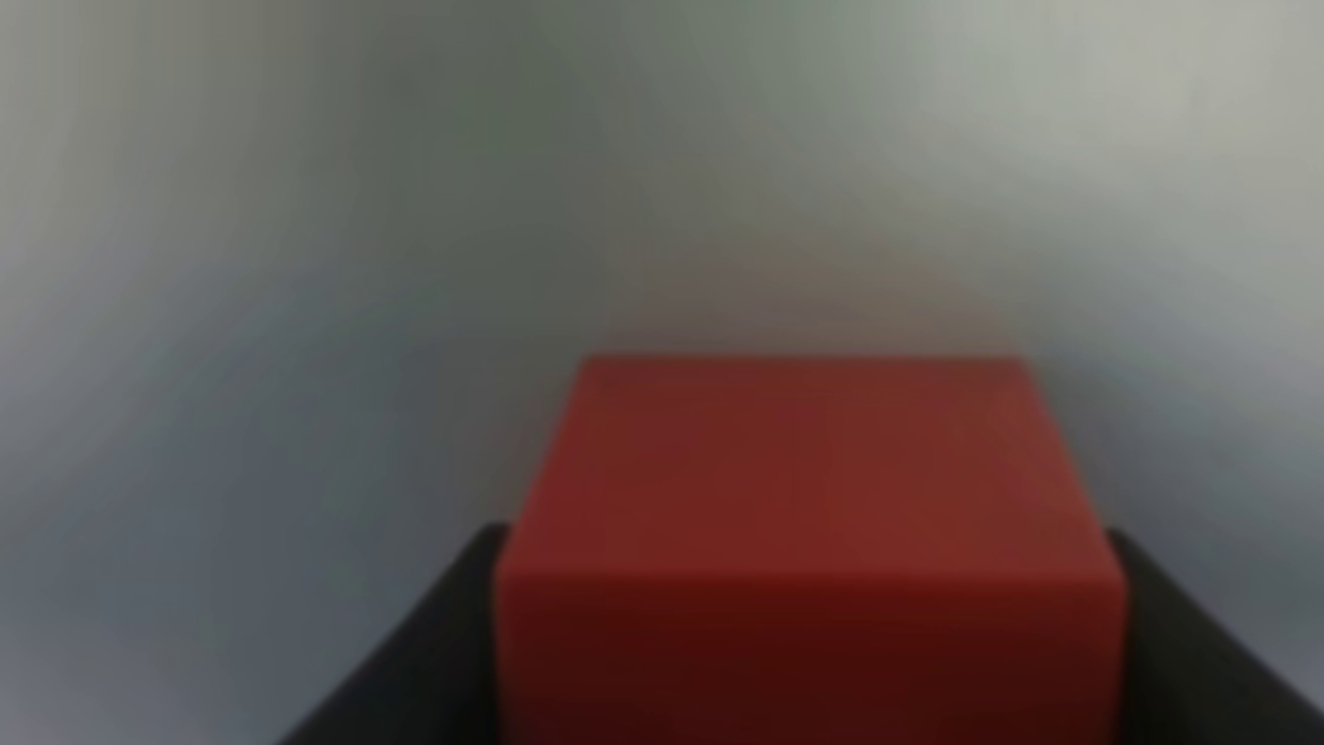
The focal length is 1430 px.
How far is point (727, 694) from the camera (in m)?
0.10
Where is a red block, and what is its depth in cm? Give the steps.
Position in the image: (790, 575)
Edge pixels: (497, 573), (1119, 573)
Size in pixels = 1119 - 497 = 622 px
Physical size ≈ 4.2 cm
Depth = focal length · physical size / size in pixels = 1430 · 4.2 / 622 = 9.7 cm
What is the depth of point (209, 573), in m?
0.14
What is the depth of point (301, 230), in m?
0.13
